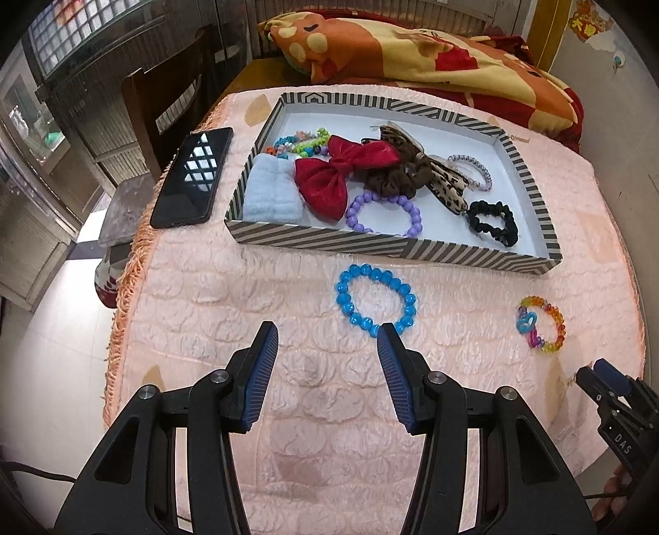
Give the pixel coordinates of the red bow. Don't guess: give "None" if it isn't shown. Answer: x=342, y=173
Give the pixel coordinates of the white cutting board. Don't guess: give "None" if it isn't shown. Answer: None
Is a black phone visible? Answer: Yes.
